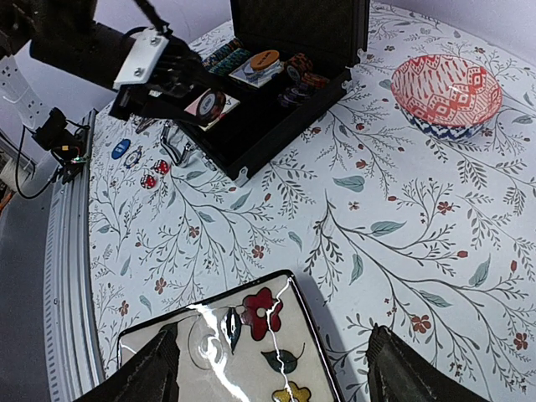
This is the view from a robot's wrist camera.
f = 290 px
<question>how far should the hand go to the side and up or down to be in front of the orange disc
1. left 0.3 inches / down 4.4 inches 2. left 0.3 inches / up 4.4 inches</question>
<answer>2.</answer>
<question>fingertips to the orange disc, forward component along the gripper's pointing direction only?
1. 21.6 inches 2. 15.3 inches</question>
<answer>2.</answer>
